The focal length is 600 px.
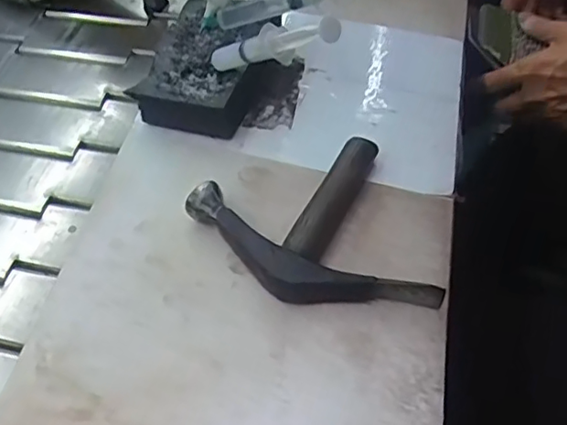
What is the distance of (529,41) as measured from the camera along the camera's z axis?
55.9 centimetres

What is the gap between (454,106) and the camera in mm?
465

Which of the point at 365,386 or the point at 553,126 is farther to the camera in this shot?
the point at 553,126

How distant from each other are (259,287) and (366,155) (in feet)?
0.40

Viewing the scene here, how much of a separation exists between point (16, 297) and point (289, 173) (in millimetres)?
226

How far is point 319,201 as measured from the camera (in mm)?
395

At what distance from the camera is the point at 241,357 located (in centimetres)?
35.6

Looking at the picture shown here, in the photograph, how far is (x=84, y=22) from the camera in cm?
65.7

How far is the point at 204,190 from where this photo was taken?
0.40 meters

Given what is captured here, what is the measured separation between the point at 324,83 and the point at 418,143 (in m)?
0.09

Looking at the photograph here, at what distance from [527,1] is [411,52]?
263 mm

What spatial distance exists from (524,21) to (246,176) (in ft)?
1.05

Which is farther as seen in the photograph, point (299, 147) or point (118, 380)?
point (299, 147)

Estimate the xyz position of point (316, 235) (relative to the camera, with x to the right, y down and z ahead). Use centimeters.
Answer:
(2.1, 1.5, 38.2)

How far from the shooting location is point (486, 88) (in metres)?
0.56

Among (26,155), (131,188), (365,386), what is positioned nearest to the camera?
(365,386)

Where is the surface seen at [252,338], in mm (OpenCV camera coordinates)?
(-19, 76, 363)

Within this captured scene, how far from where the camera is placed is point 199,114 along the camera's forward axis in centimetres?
44.2

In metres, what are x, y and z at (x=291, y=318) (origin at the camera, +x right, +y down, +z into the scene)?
(0.005, 0.065, 0.369)

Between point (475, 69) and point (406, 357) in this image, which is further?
point (475, 69)

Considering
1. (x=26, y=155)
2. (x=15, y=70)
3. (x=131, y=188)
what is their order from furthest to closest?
(x=15, y=70), (x=26, y=155), (x=131, y=188)

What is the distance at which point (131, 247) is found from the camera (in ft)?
1.32

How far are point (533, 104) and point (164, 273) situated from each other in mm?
366
